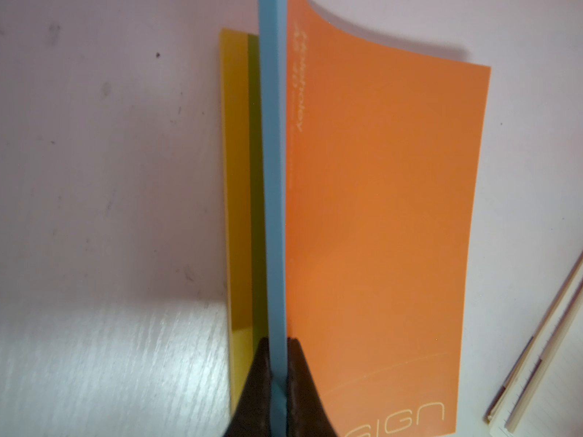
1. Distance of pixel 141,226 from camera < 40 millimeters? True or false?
False
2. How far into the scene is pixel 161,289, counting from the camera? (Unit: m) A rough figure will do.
0.10 meters
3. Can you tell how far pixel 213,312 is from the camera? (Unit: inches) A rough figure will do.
4 inches
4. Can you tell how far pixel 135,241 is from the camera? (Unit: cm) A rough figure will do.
9 centimeters
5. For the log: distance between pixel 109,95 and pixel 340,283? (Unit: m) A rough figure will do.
0.12 meters
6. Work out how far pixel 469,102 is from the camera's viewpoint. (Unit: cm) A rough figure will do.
14 centimeters
